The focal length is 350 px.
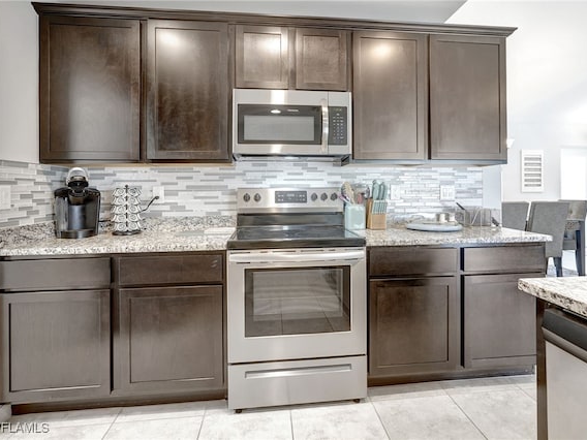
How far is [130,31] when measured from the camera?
82.0 inches

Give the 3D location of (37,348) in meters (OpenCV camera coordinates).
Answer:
(-1.25, 0.63, 1.79)

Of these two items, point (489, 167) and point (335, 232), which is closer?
point (335, 232)

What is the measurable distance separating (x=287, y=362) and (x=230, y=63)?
1.74 metres

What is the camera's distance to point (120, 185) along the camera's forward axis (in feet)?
7.89

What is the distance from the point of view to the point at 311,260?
6.11 feet

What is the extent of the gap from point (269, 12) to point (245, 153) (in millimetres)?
1039

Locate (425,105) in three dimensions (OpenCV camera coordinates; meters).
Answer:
(0.85, -0.74, 2.25)

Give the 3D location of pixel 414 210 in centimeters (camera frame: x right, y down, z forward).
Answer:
(91, -7, 261)

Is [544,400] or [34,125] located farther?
[34,125]

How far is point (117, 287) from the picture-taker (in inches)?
71.6

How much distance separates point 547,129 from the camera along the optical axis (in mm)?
6706

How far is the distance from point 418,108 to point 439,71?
0.93 ft

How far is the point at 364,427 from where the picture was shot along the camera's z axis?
1.72 m

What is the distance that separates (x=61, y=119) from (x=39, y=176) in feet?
1.16

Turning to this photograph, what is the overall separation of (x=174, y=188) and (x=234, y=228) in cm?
49

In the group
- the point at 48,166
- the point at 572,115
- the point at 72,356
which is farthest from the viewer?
the point at 572,115

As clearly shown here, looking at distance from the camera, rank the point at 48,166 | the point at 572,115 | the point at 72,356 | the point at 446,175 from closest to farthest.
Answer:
1. the point at 72,356
2. the point at 48,166
3. the point at 446,175
4. the point at 572,115

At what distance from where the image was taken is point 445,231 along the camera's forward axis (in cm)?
223

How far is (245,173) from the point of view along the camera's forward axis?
8.08 ft

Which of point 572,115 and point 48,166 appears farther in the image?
point 572,115

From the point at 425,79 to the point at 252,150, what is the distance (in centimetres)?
120

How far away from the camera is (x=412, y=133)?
2249 millimetres
